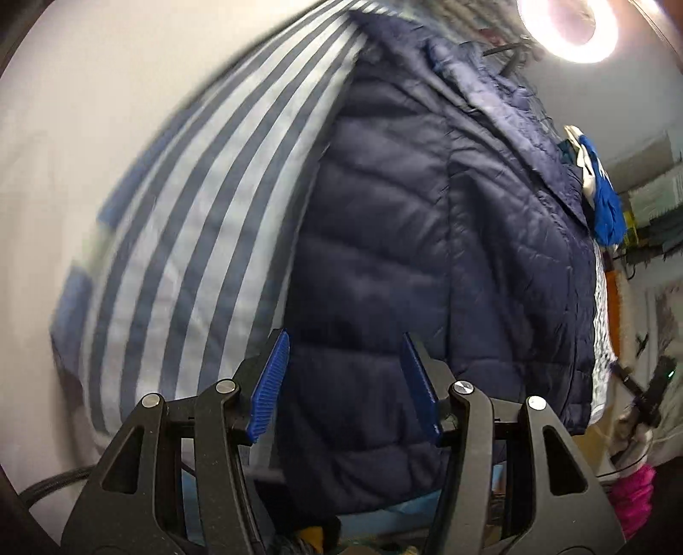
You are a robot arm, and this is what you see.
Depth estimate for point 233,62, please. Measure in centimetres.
19.2
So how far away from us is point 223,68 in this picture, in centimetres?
18.6
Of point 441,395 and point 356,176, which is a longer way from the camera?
point 356,176
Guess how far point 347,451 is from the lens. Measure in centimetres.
13.3
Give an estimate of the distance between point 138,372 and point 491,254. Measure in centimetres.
29.3
